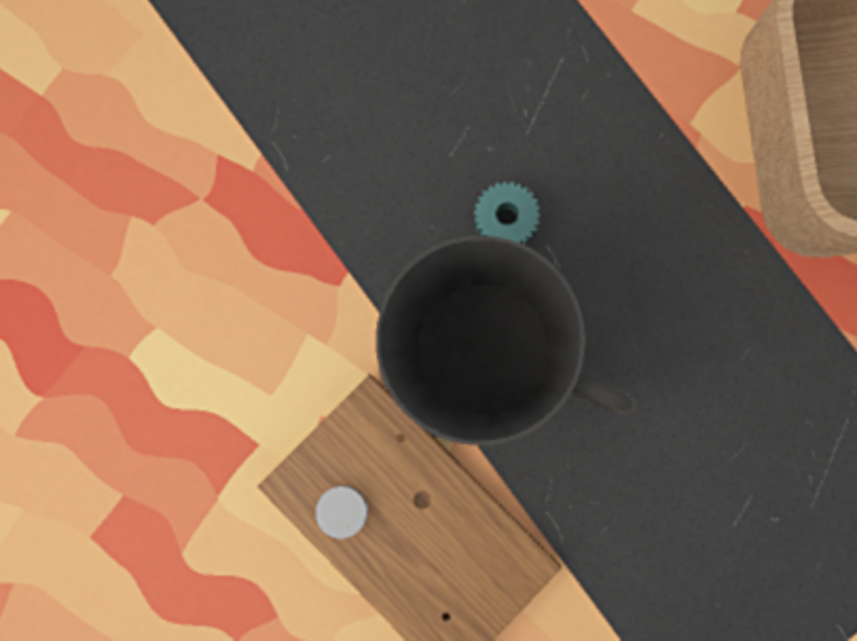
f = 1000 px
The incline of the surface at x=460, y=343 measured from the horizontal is 0 degrees.
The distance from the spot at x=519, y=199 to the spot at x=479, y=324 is 2.9 in.
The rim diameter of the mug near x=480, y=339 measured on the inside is 3.5 in.
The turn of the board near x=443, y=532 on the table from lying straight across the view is 45 degrees.
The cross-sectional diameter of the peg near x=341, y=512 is 1.0 in.
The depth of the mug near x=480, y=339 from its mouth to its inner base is 4.6 in.
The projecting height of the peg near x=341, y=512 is 0.3 in.
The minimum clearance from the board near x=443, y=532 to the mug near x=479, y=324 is 0.6 in.
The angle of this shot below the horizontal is 85 degrees.
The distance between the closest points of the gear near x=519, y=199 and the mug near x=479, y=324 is 0.6 in.
